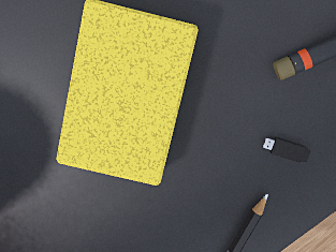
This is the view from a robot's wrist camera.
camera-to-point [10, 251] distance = 33.2 cm
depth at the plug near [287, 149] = 29.1 cm
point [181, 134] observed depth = 29.9 cm
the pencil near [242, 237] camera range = 30.8 cm
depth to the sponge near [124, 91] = 26.3 cm
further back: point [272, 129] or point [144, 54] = point [272, 129]
